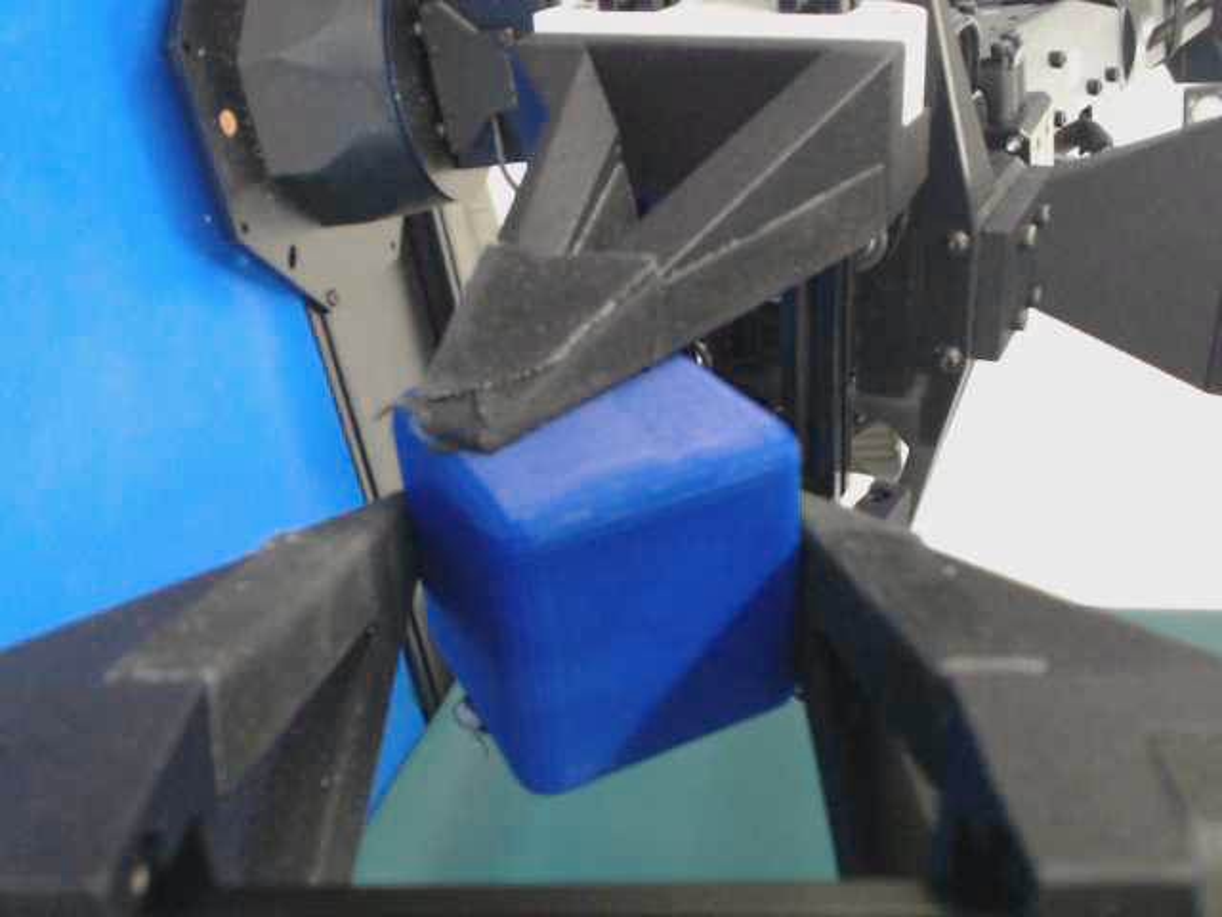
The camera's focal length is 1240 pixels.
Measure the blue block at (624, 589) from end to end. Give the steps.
Real span ≈ 3.9 cm
Endpoints: (590, 404), (655, 752)
Span in pixels = √((655 - 590)² + (752 - 404)²) = 354 px
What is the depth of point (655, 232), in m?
0.149
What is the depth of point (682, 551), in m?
0.125
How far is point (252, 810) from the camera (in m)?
0.116
